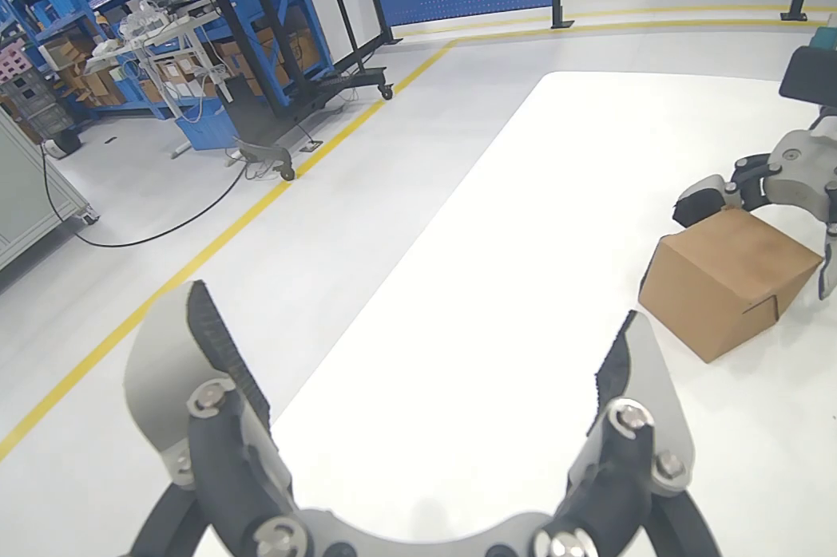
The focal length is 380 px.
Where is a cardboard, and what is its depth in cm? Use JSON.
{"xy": [723, 279], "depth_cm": 26.9}
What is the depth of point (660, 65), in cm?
199.6
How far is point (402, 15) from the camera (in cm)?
326.3
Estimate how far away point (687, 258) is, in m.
0.288
